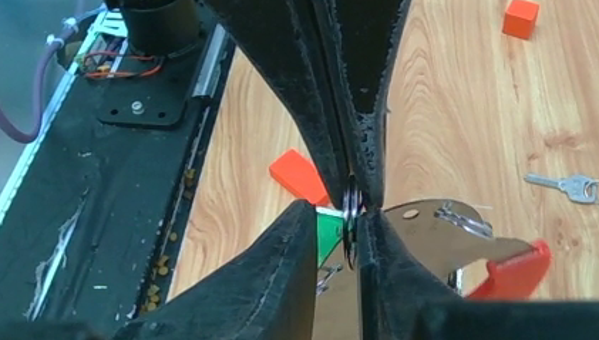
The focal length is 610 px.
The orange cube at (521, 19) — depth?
About 53.1 centimetres

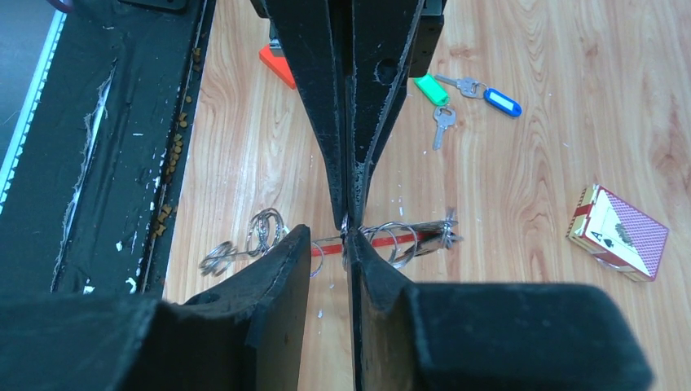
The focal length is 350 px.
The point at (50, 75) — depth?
About 32.6 centimetres

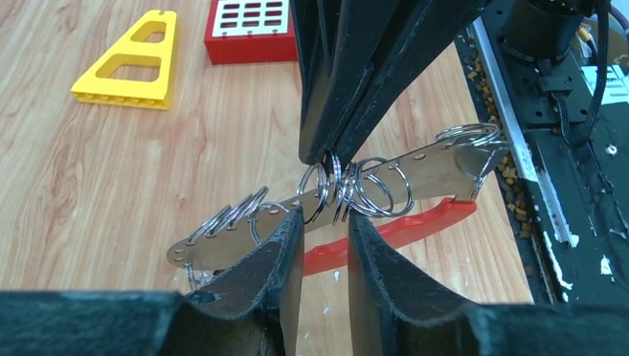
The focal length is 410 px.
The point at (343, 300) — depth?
About 29.7 centimetres

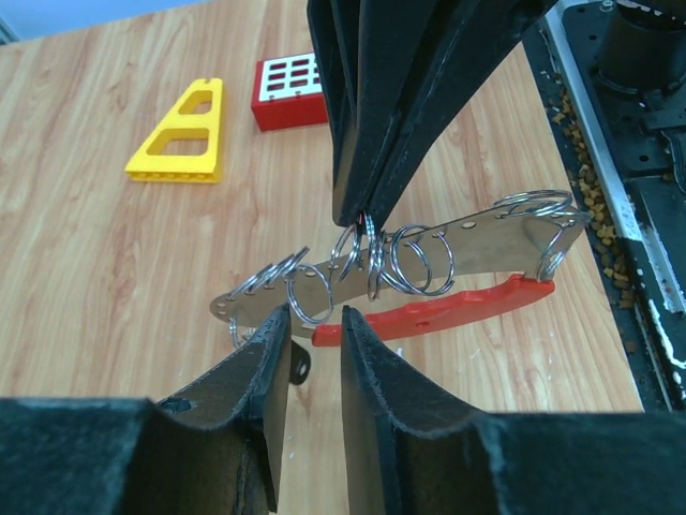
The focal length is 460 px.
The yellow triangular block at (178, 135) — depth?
About 45.5 centimetres

